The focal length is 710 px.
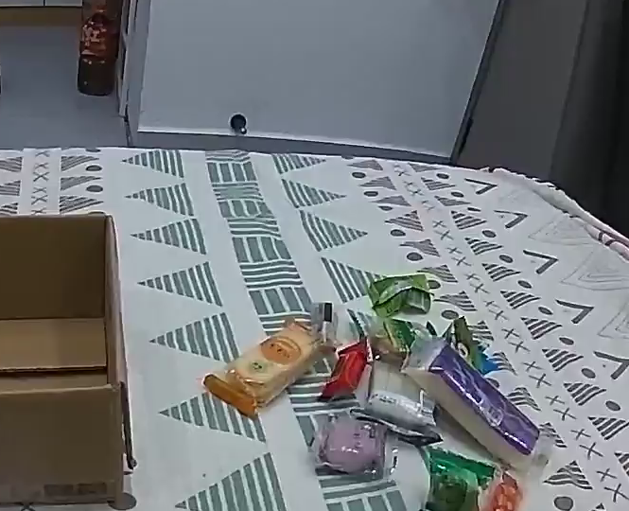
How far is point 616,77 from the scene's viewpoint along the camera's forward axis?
3.169ft

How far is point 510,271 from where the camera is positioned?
2.532 ft

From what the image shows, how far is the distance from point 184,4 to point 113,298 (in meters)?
1.400

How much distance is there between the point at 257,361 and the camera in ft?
1.722

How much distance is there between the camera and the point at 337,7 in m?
1.753

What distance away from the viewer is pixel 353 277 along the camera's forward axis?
69.8 centimetres

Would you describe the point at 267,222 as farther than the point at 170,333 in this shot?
Yes

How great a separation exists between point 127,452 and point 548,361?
433 millimetres

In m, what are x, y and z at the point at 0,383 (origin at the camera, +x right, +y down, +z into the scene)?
(-0.224, 0.087, 0.464)

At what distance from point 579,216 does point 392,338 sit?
446 mm

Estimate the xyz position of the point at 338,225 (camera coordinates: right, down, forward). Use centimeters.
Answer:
(2.6, -3.3, 77.7)

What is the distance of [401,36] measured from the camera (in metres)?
1.843

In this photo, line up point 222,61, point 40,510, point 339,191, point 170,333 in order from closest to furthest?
point 40,510
point 170,333
point 339,191
point 222,61

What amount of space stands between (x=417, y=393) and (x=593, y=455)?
0.172 metres

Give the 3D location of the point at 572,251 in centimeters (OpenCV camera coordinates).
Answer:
(31.6, -1.5, 82.5)

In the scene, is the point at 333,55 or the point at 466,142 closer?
the point at 333,55

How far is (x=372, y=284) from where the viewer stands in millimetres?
680

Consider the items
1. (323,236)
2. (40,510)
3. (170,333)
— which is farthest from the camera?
(323,236)

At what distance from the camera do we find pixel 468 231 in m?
0.825

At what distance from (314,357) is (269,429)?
0.256ft

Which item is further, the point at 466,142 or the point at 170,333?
the point at 466,142

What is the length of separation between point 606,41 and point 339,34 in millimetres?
946

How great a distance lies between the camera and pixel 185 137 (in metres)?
1.833
